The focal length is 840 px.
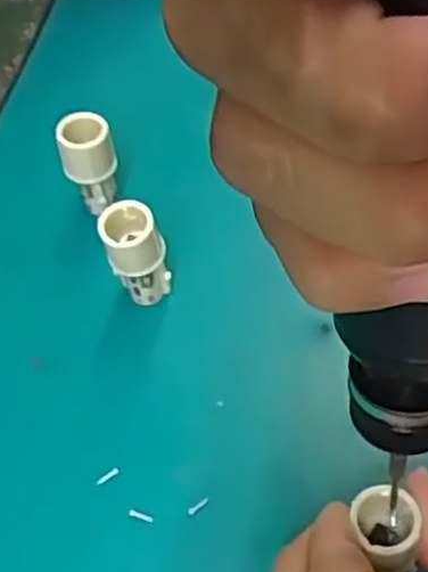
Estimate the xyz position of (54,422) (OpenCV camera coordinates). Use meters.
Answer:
(-0.054, 0.047, 0.289)

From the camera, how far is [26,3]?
1.420 feet

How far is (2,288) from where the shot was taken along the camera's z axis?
326 mm

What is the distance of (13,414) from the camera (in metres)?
0.294

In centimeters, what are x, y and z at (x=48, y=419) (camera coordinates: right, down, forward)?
(-5.6, 4.6, 29.0)

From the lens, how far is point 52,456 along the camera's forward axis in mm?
282

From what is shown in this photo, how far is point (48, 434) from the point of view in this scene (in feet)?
0.942

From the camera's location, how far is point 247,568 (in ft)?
0.820

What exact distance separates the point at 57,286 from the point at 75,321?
0.73 inches

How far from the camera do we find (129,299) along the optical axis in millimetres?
315

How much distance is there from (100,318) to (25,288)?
33mm

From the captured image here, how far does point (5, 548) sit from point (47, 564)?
1.5cm

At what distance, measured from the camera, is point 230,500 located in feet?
0.863

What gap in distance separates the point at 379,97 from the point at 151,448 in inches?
7.71

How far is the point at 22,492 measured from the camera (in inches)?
10.86

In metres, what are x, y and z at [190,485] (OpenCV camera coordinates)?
(-0.007, 0.064, 0.268)

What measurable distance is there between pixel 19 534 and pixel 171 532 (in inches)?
1.90
